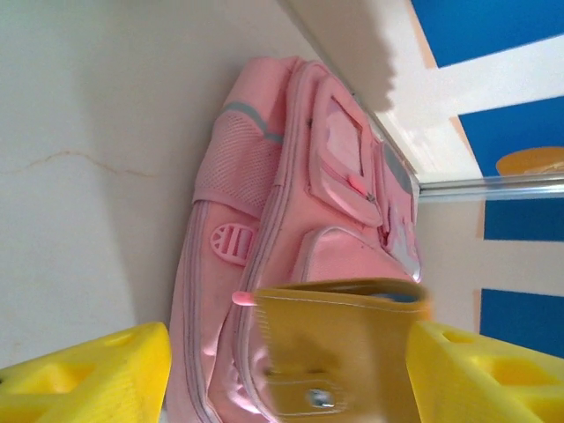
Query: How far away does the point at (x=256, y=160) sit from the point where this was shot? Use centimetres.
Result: about 32.3 centimetres
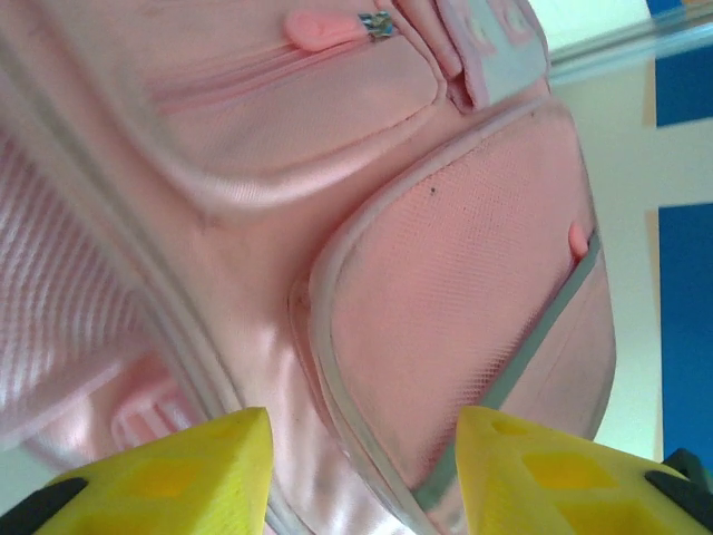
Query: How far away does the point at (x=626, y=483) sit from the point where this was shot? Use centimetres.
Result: about 6.1 centimetres
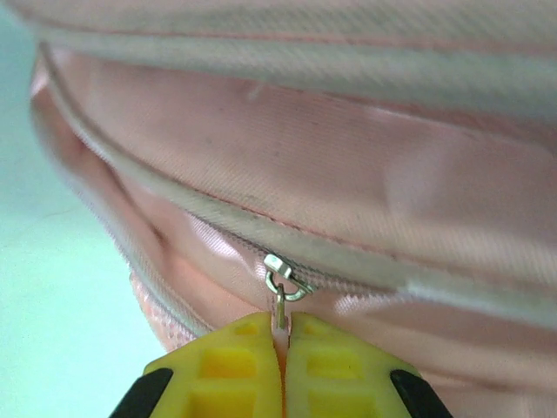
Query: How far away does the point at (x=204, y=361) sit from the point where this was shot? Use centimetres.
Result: about 6.8 centimetres
